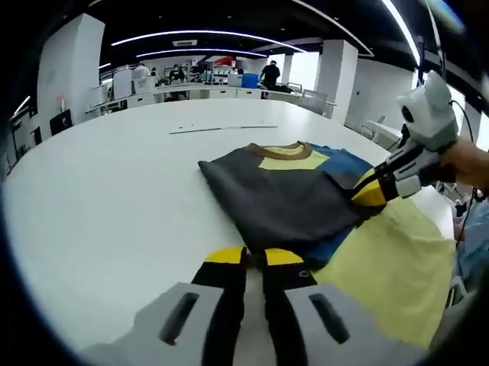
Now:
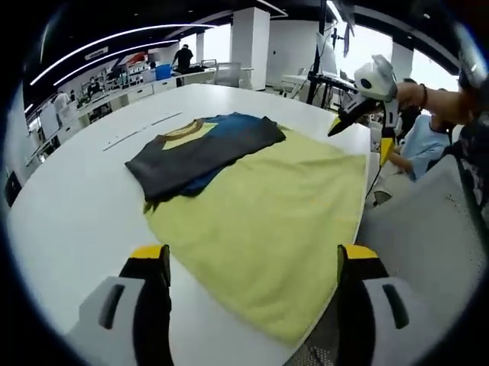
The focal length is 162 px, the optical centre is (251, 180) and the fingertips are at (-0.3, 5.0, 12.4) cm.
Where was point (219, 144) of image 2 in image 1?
[340, 190]
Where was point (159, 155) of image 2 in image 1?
[255, 172]
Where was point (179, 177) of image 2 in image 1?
[292, 223]
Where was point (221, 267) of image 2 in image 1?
out of view
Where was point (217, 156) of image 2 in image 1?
[341, 209]
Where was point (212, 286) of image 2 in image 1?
out of view
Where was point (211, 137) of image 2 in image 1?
[326, 175]
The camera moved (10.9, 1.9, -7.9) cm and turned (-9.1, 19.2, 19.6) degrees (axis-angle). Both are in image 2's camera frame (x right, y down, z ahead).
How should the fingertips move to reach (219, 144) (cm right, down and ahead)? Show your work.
Match in image 1: (340, 190)
Lens distortion: too large to triangulate
Estimated depth ≈ 30.8 cm
Right of the camera ≈ -6.3 cm
Down from the camera ≈ -7.1 cm
Offset = (right, down, depth) − fingertips = (-6.3, -7.1, 30.8) − (-0.3, 5.0, 12.4) = (-6.0, -12.1, 18.4) cm
Between the fingers? no
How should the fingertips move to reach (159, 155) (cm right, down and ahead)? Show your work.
Match in image 1: (255, 172)
Lens distortion: too large to triangulate
Estimated depth ≈ 28.6 cm
Right of the camera ≈ -18.7 cm
Down from the camera ≈ -5.1 cm
Offset = (right, down, depth) − fingertips = (-18.7, -5.1, 28.6) − (-0.3, 5.0, 12.4) = (-18.4, -10.1, 16.2) cm
Between the fingers? no
